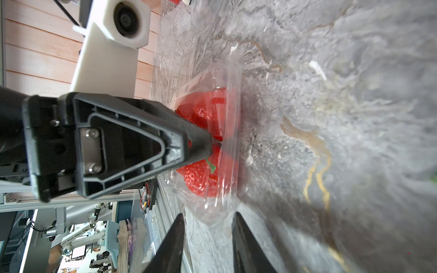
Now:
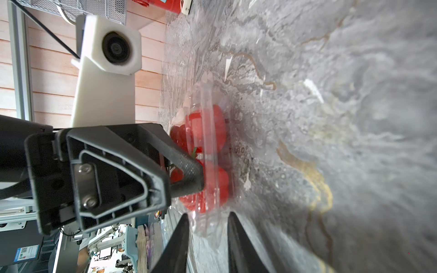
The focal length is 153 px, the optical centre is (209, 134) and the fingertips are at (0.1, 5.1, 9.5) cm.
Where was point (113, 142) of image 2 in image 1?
[125, 107]
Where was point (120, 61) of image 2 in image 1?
[129, 33]
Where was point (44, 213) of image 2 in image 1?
[43, 177]
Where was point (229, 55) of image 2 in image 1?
[235, 43]
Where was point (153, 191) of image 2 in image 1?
[170, 149]
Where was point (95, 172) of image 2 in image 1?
[102, 138]
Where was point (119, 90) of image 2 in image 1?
[123, 63]
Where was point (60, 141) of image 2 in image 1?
[66, 103]
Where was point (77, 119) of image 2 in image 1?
[78, 87]
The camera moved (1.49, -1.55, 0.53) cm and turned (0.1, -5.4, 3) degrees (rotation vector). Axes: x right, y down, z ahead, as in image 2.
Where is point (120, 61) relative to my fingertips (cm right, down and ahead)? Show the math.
Match in image 1: (129, 33)
Lens distortion: small
With the camera's turn undone = (129, 33) rotated by (-0.1, 5.4, -3) degrees = (142, 42)
Parallax in x = 142 - 120 = 22 px
Pixels from centre = 142 - 209 = -67 px
Depth = (focal length * move right - pixels from centre * move ahead) / parallax = (153 * 1.49 - (-67) * 0.53) / 22 = (227.97 - (-35.51)) / 22 = 263.48 / 22 = 12.0 cm
Right of the camera ~ -6.9 cm
Down from the camera ~ -5.4 cm
Offset = (right, down, depth) - fingertips = (-6.9, -5.4, 12.0) - (0.1, 5.1, 9.5) = (-7.0, -10.5, 2.5) cm
Between the fingers? no
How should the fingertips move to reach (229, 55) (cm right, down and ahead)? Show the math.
Match in image 1: (235, 43)
Lens distortion: small
With the camera's turn undone = (235, 43) rotated by (-0.1, 5.4, -3) degrees = (245, 40)
Parallax in x = 245 - 229 = 16 px
Pixels from centre = 245 - 209 = 36 px
Depth = (focal length * move right - pixels from centre * move ahead) / parallax = (153 * 1.49 - 36 * 0.53) / 16 = (227.97 - 19.08) / 16 = 208.89 / 16 = 13.1 cm
Right of the camera ~ 1.7 cm
Down from the camera ~ -6.3 cm
Offset = (right, down, depth) - fingertips = (1.7, -6.3, 13.1) - (0.1, 5.1, 9.5) = (1.6, -11.4, 3.6) cm
Between the fingers? no
